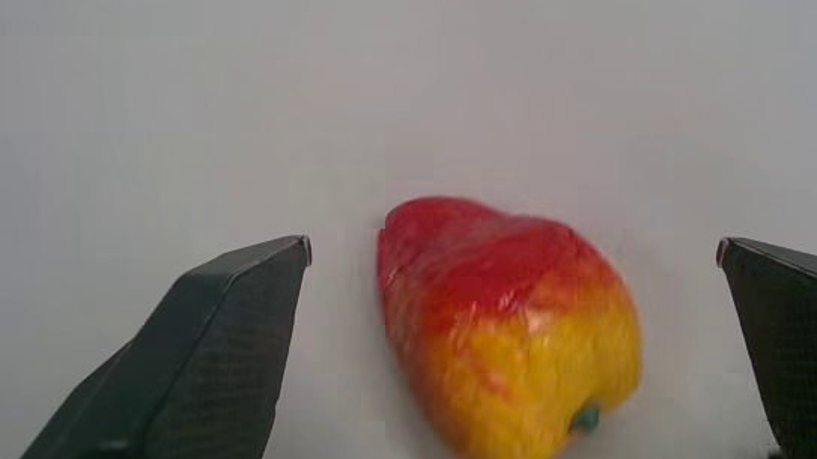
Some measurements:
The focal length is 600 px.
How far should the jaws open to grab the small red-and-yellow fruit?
5.5 cm.
